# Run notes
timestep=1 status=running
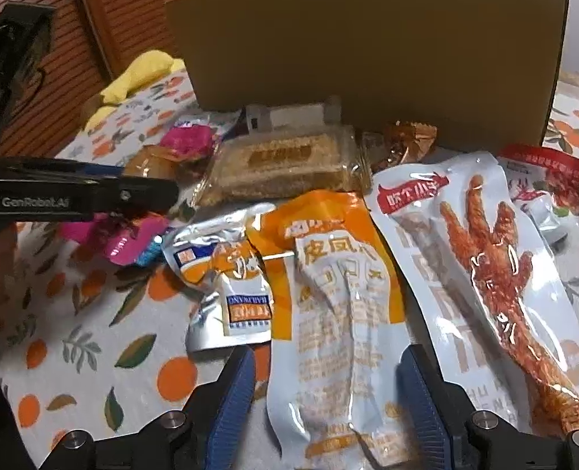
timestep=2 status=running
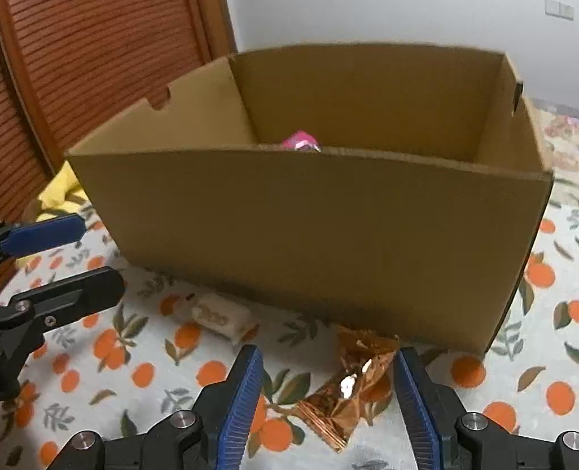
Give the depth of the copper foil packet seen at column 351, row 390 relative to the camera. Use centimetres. 16.1
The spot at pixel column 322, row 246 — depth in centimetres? 16.3
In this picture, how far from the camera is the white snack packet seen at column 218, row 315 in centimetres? 21.7
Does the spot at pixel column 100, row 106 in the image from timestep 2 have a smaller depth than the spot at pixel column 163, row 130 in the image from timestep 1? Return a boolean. False
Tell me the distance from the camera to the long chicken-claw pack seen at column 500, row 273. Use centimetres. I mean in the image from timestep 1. 12.0
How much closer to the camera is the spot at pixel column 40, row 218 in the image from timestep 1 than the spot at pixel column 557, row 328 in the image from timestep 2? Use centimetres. 4.0
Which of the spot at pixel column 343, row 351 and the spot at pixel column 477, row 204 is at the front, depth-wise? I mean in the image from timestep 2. spot at pixel column 477, row 204
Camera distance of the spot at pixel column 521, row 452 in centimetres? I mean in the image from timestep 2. 5.8
